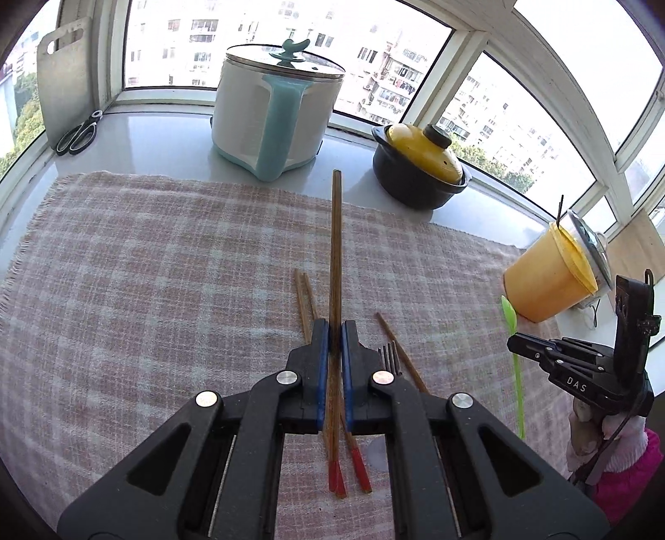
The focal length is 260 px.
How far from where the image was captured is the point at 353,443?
0.597ft

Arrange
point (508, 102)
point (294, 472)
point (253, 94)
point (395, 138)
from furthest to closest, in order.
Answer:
point (508, 102)
point (395, 138)
point (253, 94)
point (294, 472)

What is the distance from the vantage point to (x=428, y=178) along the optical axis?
32.7 cm

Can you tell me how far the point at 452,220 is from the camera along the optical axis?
0.42 metres

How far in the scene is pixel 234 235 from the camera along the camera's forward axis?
0.25 metres

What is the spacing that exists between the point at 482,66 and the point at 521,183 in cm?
44.9

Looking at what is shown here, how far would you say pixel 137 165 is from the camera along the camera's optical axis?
0.26 m

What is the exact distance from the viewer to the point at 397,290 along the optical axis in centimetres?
28.9

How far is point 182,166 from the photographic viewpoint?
0.28 meters

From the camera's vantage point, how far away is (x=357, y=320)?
0.25m

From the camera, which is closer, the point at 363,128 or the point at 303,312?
the point at 303,312

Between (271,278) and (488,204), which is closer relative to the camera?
(271,278)

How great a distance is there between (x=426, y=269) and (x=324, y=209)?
0.510 feet

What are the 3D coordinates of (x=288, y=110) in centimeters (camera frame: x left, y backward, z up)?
(4.3, -21.6, 15.7)

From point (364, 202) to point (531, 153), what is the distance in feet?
2.06

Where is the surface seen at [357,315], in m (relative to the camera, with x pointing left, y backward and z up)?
(-0.025, -0.255, -0.045)

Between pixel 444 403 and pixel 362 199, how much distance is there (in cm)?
32.6
